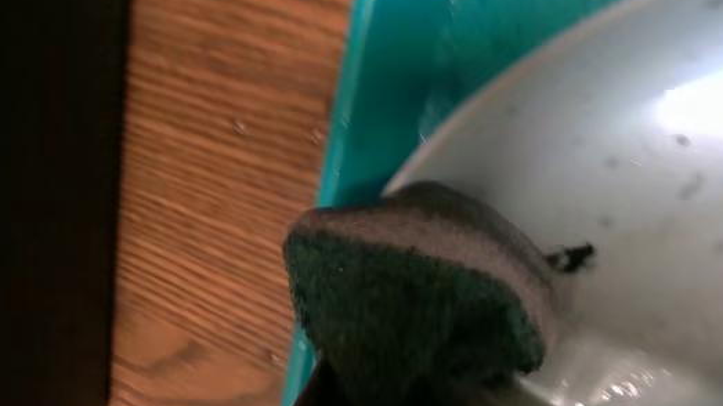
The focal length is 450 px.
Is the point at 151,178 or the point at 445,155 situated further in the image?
the point at 151,178

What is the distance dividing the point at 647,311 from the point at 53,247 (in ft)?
0.467

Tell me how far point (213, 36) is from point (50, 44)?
3.6 cm

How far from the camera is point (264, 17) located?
11.0cm

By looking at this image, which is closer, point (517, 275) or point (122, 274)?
point (517, 275)

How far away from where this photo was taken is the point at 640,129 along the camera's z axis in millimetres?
79

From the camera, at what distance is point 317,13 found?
10.5 centimetres

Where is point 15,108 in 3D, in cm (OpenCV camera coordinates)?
(-7.6, -2.1, 9.9)

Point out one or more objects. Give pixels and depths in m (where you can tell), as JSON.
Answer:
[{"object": "green-faced sponge", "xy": [407, 289], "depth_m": 0.067}, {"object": "dark band", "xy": [6, 165]}]

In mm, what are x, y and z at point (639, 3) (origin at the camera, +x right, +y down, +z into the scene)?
(49, -35, 78)

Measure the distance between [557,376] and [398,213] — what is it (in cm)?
5.4

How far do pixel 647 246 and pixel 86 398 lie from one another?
16.9cm

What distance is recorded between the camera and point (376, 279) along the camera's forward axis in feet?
0.218

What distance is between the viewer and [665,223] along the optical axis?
0.081 meters

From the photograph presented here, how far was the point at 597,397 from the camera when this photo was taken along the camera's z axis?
9.3 cm

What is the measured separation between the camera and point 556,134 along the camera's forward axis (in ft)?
0.274

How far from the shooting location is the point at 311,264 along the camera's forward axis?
0.223ft
